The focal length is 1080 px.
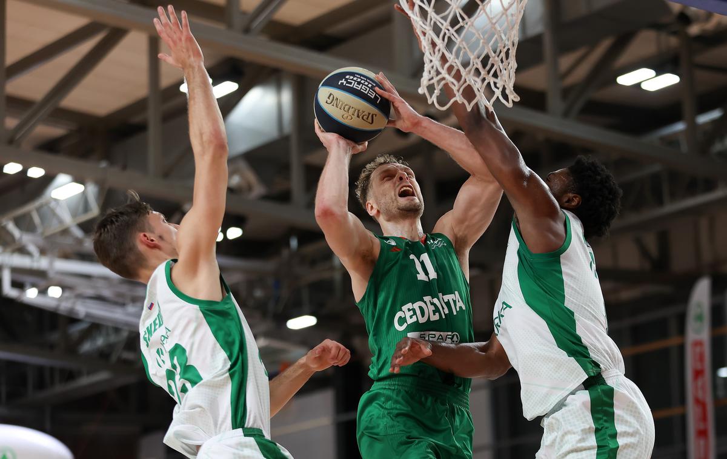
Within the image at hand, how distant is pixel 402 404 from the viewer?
5543 mm

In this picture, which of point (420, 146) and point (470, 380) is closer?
point (470, 380)

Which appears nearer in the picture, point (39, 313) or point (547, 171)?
point (547, 171)

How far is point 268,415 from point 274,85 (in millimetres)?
11318

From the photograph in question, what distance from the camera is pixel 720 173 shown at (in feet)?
47.3

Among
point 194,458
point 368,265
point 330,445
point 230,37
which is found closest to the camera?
point 194,458

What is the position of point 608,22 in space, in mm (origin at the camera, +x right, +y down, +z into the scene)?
(2836, -2402, 12484)

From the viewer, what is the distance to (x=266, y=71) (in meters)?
14.8

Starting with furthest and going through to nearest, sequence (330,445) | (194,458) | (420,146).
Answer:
1. (330,445)
2. (420,146)
3. (194,458)

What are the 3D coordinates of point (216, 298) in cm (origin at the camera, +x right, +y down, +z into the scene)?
(-65, 31, 477)

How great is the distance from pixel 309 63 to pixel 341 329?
11019mm

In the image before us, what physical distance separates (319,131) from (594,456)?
229cm

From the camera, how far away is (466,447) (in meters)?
5.59

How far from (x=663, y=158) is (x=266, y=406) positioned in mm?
10306

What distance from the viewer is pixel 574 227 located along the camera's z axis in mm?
5160

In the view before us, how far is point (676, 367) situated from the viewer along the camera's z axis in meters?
19.5

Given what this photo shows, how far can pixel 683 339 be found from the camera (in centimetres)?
1962

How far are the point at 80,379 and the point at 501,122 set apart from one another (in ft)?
59.1

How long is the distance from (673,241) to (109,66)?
1040 cm

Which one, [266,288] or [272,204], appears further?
[266,288]

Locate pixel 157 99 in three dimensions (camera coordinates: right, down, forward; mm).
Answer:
(-2580, -1638, 13531)

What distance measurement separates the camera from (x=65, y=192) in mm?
15367

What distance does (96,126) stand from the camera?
17750mm
